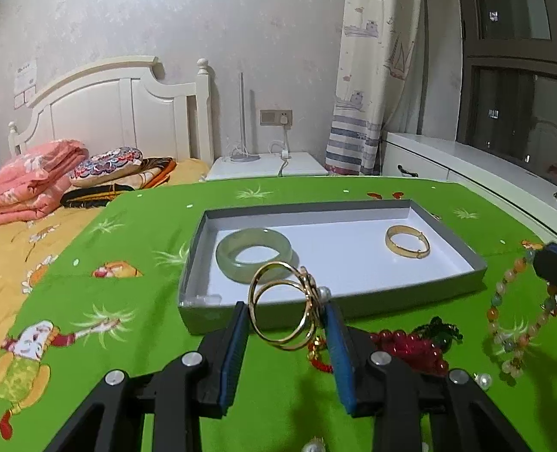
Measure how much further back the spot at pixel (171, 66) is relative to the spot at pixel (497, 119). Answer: 34.7cm
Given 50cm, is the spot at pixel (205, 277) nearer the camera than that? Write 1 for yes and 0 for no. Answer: 1
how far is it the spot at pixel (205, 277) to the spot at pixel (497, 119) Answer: 130.3cm
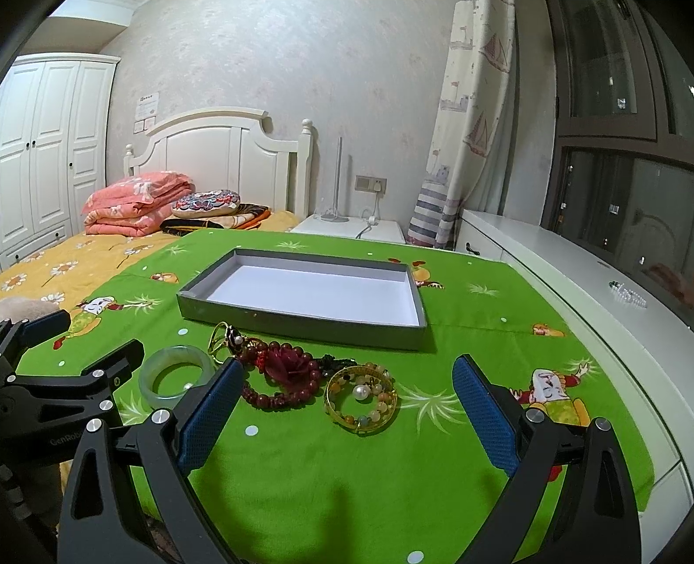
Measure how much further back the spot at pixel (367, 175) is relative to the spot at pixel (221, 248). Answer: 92.4cm
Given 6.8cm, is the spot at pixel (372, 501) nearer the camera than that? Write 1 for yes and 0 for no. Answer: 0
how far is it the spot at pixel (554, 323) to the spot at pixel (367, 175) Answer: 130.4cm
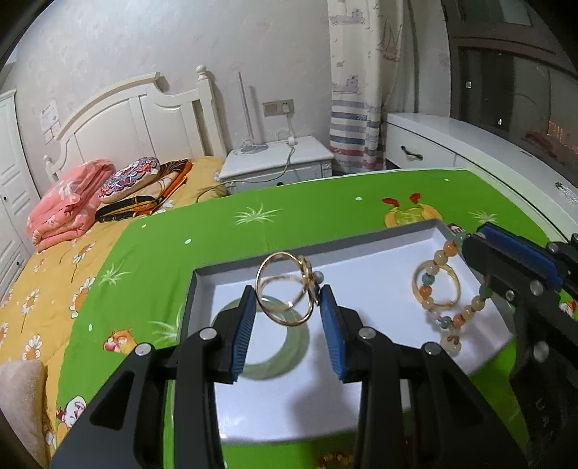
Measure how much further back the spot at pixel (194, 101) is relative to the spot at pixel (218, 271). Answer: 76.6cm
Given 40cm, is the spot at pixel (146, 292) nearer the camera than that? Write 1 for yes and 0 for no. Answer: 1
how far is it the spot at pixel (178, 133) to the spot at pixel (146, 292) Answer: 117.5cm
